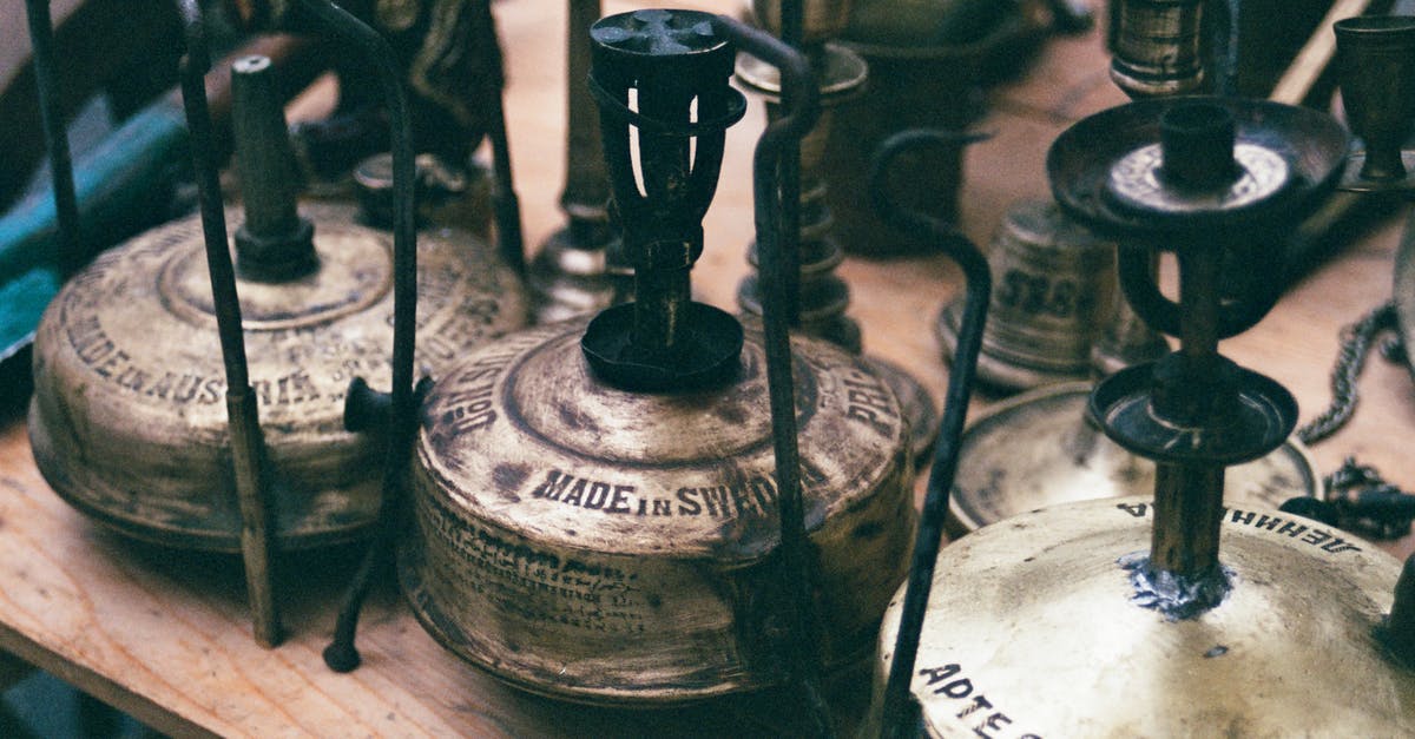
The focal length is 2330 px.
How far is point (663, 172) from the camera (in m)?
0.726
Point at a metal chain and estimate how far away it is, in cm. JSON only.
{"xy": [1351, 371], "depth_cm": 96.2}
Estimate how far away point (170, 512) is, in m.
0.827
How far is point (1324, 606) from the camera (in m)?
0.676
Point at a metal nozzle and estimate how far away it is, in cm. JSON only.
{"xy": [268, 178], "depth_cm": 86.6}
